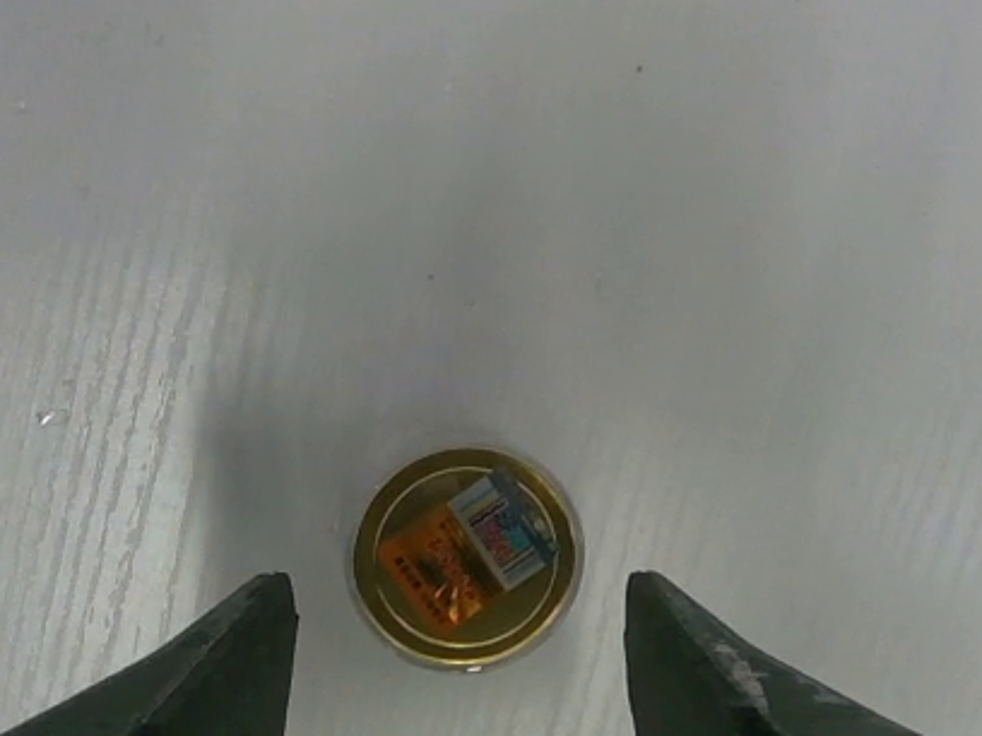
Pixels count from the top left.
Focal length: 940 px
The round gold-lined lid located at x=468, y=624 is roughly 38mm across.
